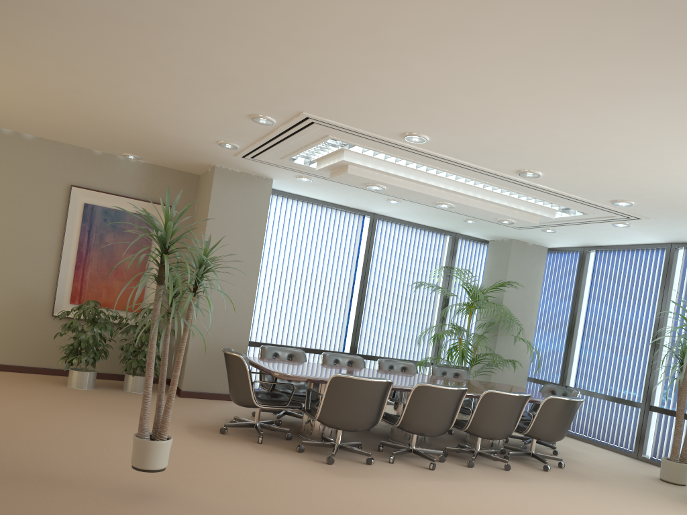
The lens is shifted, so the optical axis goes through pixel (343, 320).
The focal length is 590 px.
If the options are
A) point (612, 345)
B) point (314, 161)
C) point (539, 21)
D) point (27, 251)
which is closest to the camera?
point (539, 21)

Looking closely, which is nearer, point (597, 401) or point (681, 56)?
point (681, 56)

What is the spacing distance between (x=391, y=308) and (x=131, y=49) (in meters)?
6.34

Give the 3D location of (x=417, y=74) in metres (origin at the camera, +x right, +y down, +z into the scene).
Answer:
(0.49, -1.62, 3.91)

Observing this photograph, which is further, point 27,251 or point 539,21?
point 27,251

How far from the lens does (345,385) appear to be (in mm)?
5394

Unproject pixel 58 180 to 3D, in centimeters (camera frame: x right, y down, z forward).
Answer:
(-371, -183, 770)

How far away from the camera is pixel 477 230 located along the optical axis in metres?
9.54

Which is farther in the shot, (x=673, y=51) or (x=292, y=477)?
(x=292, y=477)

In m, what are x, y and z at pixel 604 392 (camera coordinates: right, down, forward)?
(3.94, 1.09, 8.95)

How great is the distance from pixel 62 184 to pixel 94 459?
15.1 ft

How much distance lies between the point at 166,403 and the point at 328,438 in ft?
7.96

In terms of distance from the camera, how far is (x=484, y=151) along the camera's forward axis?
535 cm

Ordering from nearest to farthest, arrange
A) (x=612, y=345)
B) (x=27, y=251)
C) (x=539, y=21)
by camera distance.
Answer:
(x=539, y=21) → (x=27, y=251) → (x=612, y=345)

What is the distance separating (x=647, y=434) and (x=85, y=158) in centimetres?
847

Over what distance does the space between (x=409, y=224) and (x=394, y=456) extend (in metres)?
4.84

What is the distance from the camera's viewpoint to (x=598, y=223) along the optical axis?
758 centimetres

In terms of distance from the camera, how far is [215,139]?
6342mm

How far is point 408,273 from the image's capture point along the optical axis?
391 inches

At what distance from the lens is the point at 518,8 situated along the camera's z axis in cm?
294

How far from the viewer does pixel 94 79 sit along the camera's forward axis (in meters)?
5.00

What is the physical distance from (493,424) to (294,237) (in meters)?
4.33

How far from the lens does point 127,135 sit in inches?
266
